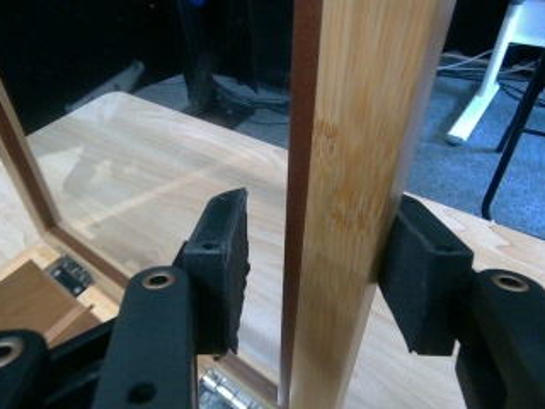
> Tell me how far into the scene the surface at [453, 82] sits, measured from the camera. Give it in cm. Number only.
167.1
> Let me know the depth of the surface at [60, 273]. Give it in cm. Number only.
24.0
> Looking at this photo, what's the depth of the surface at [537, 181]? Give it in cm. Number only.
118.7
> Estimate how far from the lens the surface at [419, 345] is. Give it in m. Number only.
0.078
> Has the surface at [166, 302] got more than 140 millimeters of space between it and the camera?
no
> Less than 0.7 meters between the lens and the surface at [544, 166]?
no
